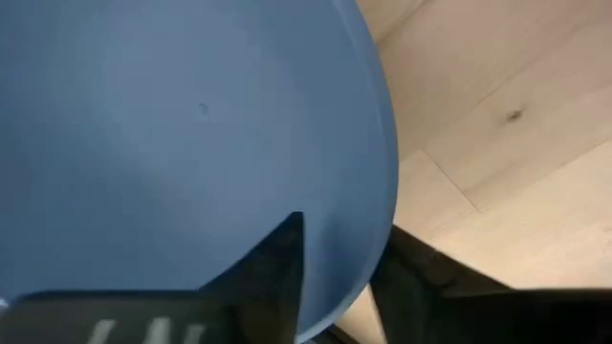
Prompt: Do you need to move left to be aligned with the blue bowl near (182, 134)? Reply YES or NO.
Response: YES

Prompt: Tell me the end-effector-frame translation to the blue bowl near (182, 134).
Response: 74 mm left; 22 mm up; 56 mm forward

